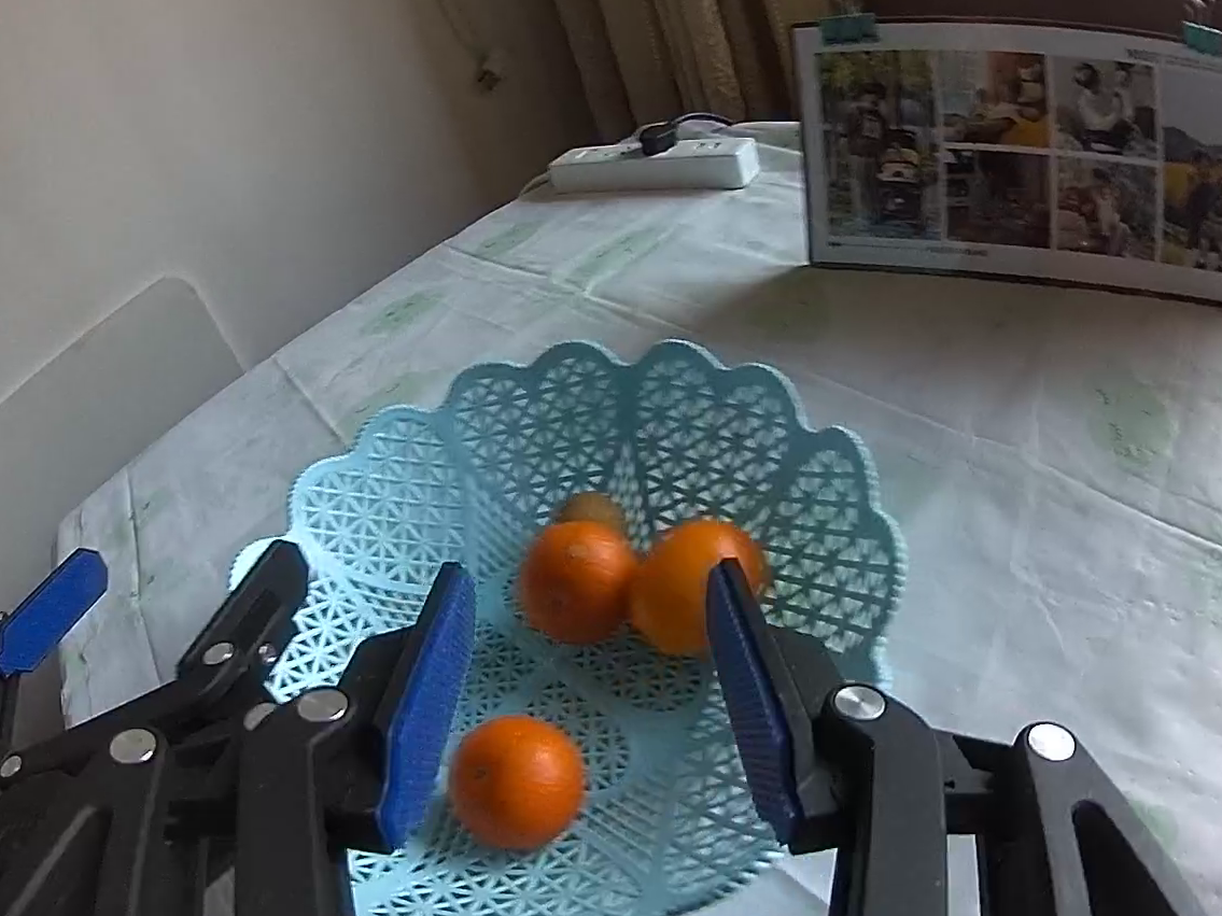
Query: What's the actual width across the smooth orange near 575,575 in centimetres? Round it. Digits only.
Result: 3
